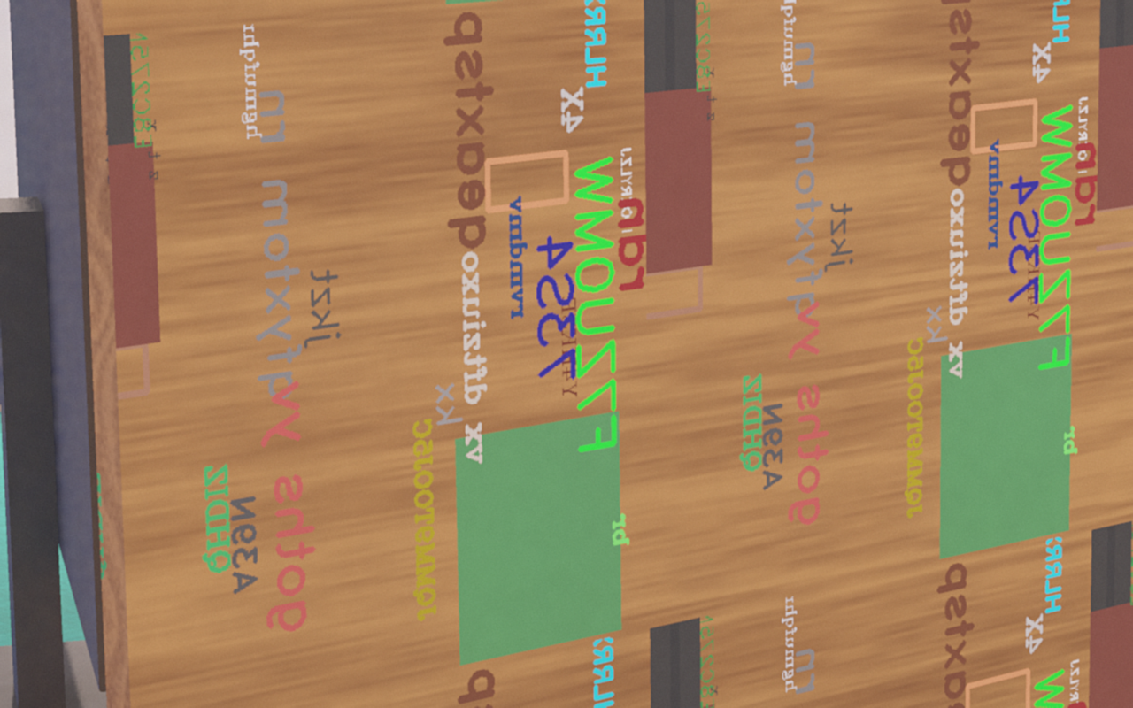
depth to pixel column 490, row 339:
1.4 m
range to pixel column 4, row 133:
5.6 m
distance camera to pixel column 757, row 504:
1.5 m
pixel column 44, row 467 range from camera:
1.7 m
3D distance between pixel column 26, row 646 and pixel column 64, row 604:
0.3 m
